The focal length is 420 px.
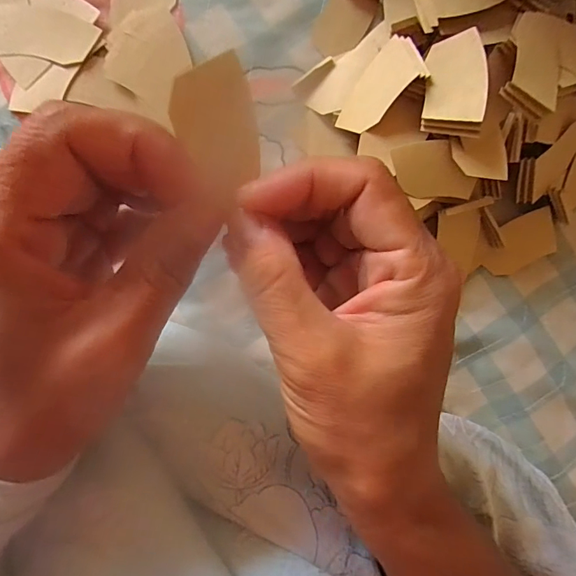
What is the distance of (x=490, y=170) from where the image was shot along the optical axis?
195 mm

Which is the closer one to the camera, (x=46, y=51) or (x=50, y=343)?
(x=50, y=343)

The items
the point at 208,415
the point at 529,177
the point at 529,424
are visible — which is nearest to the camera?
the point at 208,415

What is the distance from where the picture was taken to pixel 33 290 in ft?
0.382

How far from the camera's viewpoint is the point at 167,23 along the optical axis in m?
0.221

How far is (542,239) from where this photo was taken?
232 mm

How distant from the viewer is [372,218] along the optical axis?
132mm

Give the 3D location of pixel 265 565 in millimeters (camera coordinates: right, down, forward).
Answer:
(-9, 116, 174)

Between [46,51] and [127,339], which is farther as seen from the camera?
[46,51]

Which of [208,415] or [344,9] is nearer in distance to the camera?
[208,415]

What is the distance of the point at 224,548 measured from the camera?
0.178m

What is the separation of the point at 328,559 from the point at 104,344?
0.140 m

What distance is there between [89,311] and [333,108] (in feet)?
0.521

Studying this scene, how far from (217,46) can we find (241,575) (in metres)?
0.254

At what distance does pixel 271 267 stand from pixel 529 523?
0.216 meters

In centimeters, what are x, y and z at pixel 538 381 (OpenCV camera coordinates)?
(14.0, 5.2, 23.3)

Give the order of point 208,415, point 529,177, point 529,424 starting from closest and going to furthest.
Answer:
point 208,415 → point 529,177 → point 529,424

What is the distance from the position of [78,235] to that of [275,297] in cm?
7.4

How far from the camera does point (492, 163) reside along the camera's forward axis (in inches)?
7.68

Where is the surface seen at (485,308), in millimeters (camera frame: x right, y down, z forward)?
(111, 11, 236)

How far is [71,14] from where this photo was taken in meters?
0.216

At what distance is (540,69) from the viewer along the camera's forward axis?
18.7 cm
